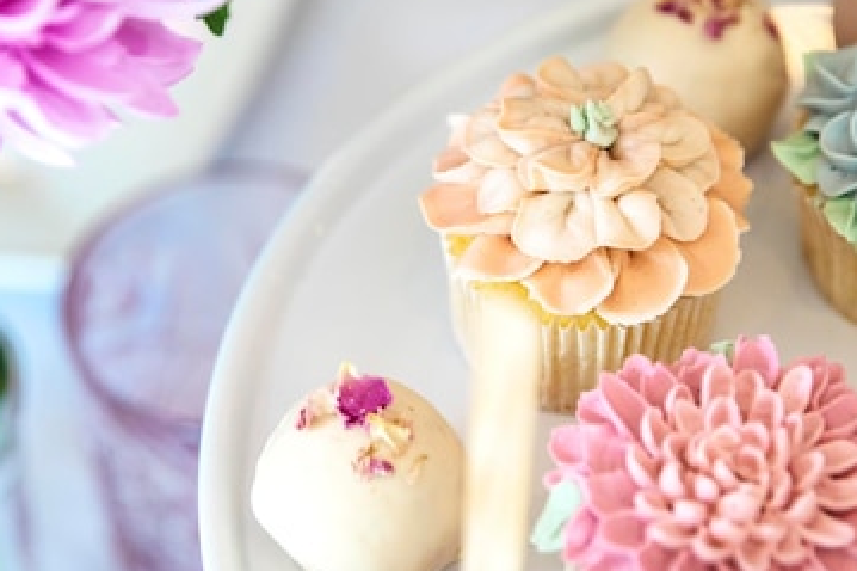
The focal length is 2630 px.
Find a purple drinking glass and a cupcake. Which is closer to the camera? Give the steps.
Purple drinking glass: pixel (163, 359), depth ~ 65.0 cm
Cupcake: pixel (588, 218), depth ~ 46.7 cm
Comparison: 46.7 < 65.0
Answer: cupcake
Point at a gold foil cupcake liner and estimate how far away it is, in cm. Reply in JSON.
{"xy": [588, 340], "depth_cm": 48.0}
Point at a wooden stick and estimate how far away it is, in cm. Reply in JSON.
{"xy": [497, 471], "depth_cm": 40.2}
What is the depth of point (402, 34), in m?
0.726
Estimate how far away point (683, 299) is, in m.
0.476
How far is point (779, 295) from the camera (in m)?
0.505
